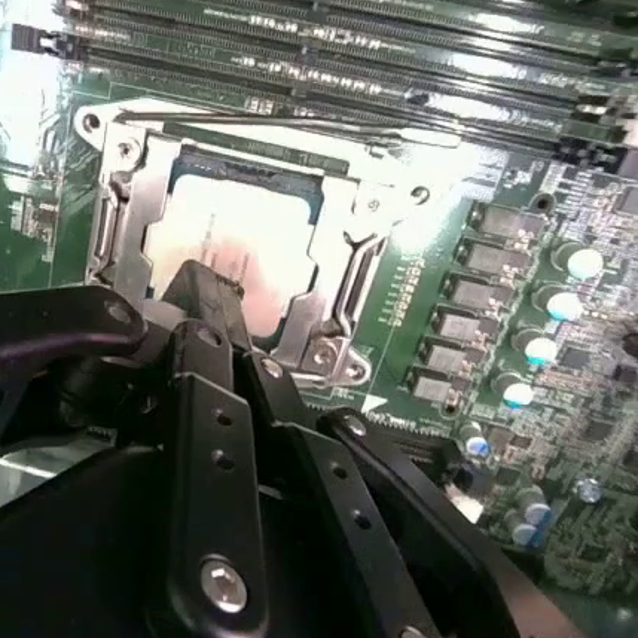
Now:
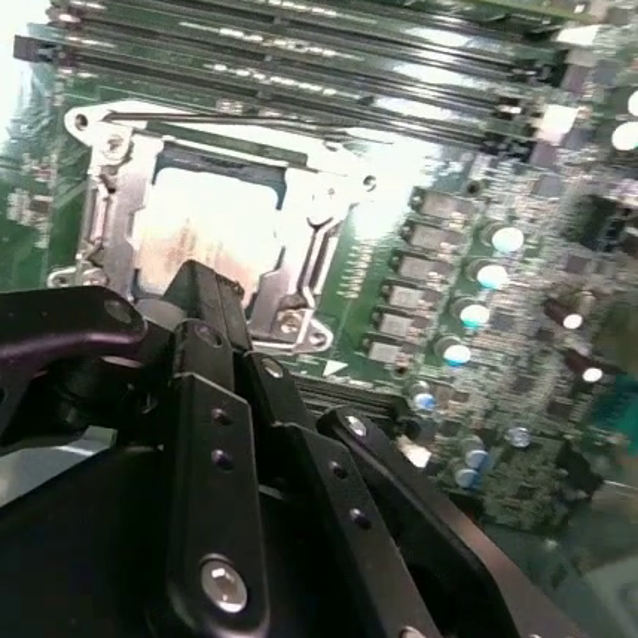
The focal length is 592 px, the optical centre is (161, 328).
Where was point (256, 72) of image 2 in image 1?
[290, 66]
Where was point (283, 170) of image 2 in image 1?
[319, 179]
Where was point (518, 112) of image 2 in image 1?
[603, 112]
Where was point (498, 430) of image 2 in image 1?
[564, 481]
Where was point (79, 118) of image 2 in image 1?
[88, 118]
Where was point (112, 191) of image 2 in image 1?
[124, 200]
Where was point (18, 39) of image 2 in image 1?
[18, 28]
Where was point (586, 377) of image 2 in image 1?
out of view
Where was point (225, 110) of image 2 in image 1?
[253, 110]
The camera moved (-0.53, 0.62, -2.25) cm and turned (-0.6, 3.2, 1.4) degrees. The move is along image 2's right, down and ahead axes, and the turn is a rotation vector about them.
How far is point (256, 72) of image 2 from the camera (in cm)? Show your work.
In image 1: (290, 66)
Lens distortion: small
Without the rotation = (290, 66) rotated by (0.6, -3.2, -1.4) degrees = (250, 59)
Disparity in y = 59 - 72 = -13 px
Pixels from centre = 59 - 328 = -269 px
Depth = (focal length * move down - pixels from centre * move ahead) / disparity = (592 * 0.62 - (-269) * (-2.25)) / (-13) = (367.04 - 605.25) / (-13) = -238.21 / (-13) = 18.3 cm
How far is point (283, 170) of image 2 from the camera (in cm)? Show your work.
In image 1: (319, 179)
Lens distortion: small
Without the rotation = (319, 179) rotated by (0.6, -3.2, -1.4) degrees = (281, 171)
Disparity in x = 281 - 283 = -2 px, too small to triangulate
Depth by eye ≈ 18.8 cm
